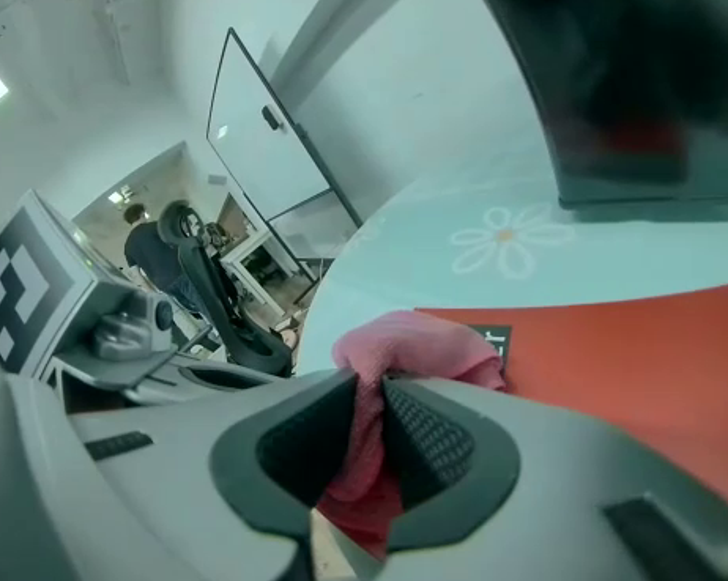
The point at column 432, row 361 is at a depth of 11.8 cm.
From the point at column 402, row 391 to the point at column 435, row 299 it is 17.7 cm.
The point at column 254, row 137 and the cloth located at column 415, row 345 sit about 140.0 cm from each other.
